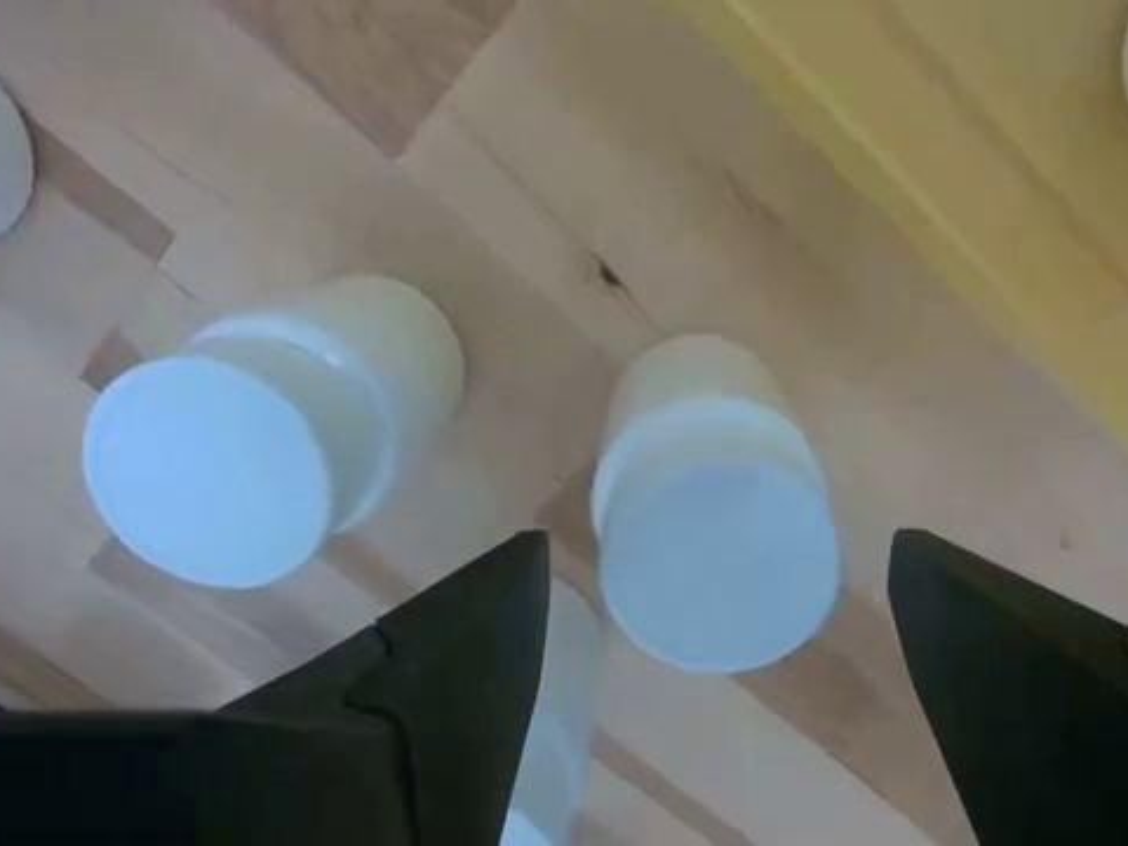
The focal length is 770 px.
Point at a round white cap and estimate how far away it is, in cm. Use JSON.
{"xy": [205, 461], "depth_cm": 10.5}
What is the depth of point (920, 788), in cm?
20.8
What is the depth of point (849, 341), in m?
0.168
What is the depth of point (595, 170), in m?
0.158
